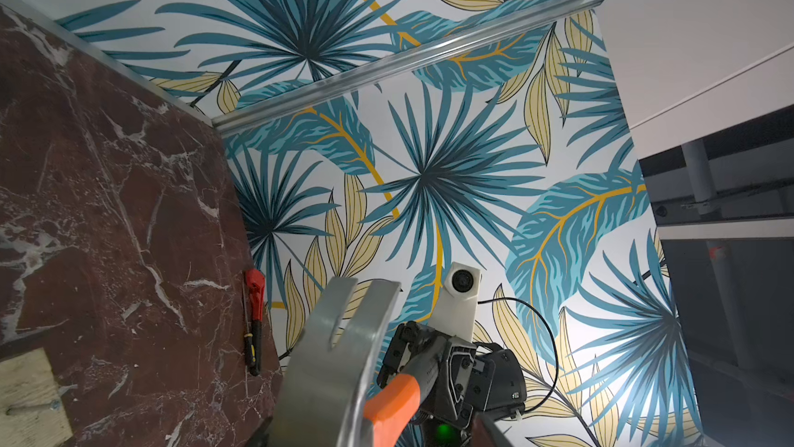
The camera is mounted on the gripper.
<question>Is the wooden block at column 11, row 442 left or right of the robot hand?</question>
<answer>Left.</answer>
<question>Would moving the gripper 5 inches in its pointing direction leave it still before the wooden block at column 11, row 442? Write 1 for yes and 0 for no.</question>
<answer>0</answer>
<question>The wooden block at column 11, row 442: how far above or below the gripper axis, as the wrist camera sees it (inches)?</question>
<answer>It's 5.5 inches down.</answer>
